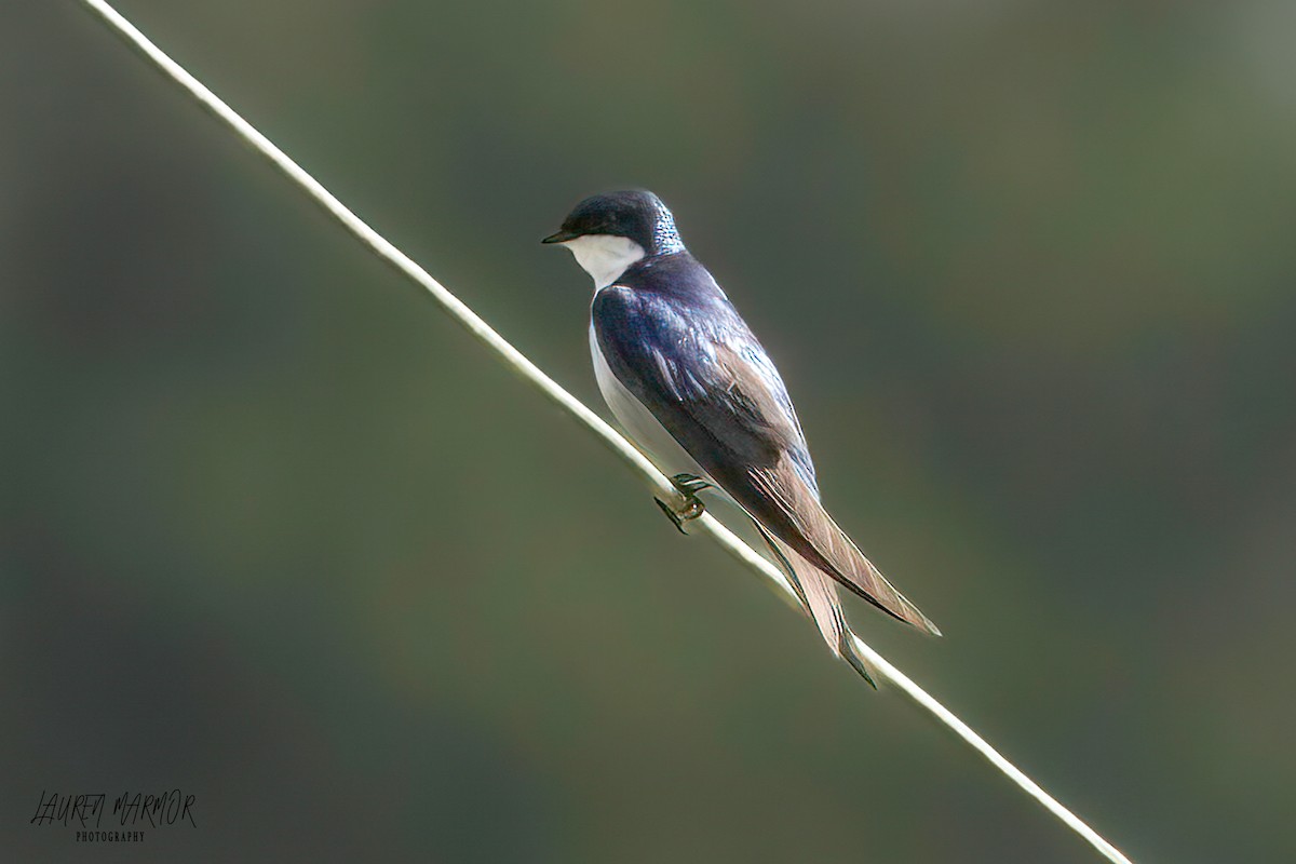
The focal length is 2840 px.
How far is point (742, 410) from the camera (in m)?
0.65
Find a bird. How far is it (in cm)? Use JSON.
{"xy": [712, 403], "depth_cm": 65.1}
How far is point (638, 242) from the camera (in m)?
0.72
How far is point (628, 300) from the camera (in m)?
0.68
